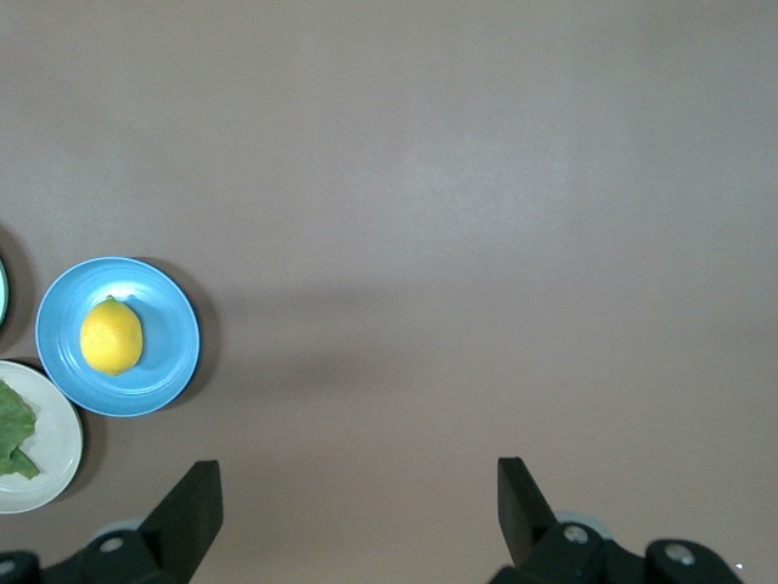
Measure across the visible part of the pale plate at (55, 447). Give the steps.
Actual span ≈ 17.0 cm
Edge pixels: (41, 375), (41, 505)
Span in the image = 505 - 375 = 130 px
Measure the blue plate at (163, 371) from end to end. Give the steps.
Actual span ≈ 19.8 cm
Edge pixels: (35, 337), (198, 337)
Span in the image = 198 - 35 = 163 px
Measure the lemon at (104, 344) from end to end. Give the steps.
Actual span ≈ 7.3 cm
Edge pixels: (87, 362), (135, 314)
Span in the image = sqrt((135 - 87)^2 + (362 - 314)^2) = 68 px
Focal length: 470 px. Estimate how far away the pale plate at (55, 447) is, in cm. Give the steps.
Depth = focal length * actual span / span in the image = 470 * 17.0 / 130 = 61.5 cm
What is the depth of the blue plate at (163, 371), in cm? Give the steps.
Depth = focal length * actual span / span in the image = 470 * 19.8 / 163 = 57.1 cm
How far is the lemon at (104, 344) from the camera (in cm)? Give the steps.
Depth = focal length * actual span / span in the image = 470 * 7.3 / 68 = 50.5 cm
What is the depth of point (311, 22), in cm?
55.8
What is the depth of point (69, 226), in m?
0.58
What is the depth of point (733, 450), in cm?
61.1
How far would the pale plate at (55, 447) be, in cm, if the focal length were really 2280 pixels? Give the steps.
Depth = focal length * actual span / span in the image = 2280 * 17.0 / 130 = 298.2 cm
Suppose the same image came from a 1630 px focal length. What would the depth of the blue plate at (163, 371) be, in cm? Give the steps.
Depth = focal length * actual span / span in the image = 1630 * 19.8 / 163 = 198.0 cm
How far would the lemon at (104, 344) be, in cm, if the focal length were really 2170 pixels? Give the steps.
Depth = focal length * actual span / span in the image = 2170 * 7.3 / 68 = 233.0 cm
